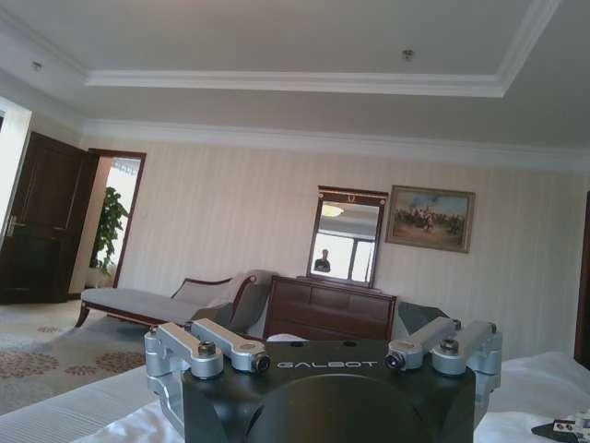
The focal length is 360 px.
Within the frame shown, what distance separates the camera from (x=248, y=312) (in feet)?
11.315

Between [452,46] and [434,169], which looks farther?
[434,169]

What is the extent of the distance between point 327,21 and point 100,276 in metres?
4.355

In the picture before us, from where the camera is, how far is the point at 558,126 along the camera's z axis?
9.796 ft

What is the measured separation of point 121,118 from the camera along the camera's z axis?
4.447m

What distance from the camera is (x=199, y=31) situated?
266.7 cm

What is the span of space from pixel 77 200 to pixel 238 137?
222.8 centimetres

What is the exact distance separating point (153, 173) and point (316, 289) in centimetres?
253.1

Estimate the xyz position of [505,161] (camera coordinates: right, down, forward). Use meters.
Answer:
(2.022, -0.632, 3.489)

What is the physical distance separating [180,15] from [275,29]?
0.668 meters

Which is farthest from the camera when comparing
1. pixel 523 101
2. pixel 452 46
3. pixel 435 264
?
pixel 435 264

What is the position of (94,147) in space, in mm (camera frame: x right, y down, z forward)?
(-2619, -1028, 4685)

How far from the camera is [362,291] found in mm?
3200

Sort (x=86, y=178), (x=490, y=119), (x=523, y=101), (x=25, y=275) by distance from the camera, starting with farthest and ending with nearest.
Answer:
(x=86, y=178), (x=25, y=275), (x=490, y=119), (x=523, y=101)

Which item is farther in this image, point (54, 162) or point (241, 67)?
point (54, 162)

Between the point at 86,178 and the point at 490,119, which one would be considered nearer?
the point at 490,119

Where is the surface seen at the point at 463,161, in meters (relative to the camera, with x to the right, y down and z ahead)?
(1.652, -0.639, 3.586)

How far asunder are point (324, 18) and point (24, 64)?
2899 mm

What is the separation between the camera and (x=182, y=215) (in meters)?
4.235

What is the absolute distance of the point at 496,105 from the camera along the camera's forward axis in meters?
2.832

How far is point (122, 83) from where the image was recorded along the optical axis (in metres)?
3.477

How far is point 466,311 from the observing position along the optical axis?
11.095ft

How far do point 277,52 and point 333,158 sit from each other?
139.4 centimetres
